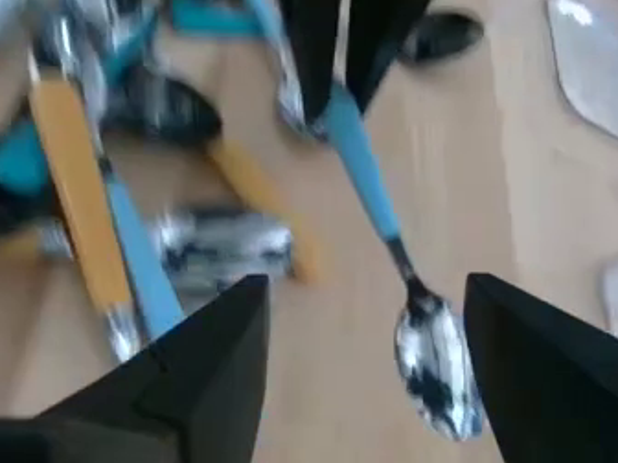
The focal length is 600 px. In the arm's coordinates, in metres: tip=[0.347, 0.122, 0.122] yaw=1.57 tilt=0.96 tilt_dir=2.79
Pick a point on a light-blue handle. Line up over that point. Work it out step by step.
Light-blue handle: pixel (344, 120)
Spot straight below the gripper: (172, 411)
Error right in the image ≈ 0.039 m
Error up in the image ≈ 0.100 m
Image right, in the arm's axes = (cos(yaw), sin(yaw)) = (cos(1.57), sin(1.57)) = (0.001, 1.000)
Image up, in the arm's axes = (-sin(yaw), cos(yaw)) = (-1.000, 0.001)
Move = error right * image right + error up * image up = 0.039 * (0.001, 1.000) + 0.100 * (-1.000, 0.001) = (-0.100, 0.039) m
New position = tip + move = (0.347, 0.122) + (-0.100, 0.039) = (0.247, 0.161) m
Length of the move = sqrt((-0.100)^2 + 0.039^2) = 0.107 m
Lined up before the move (within 0.02 m)? 0.107 >= 0.02, so no
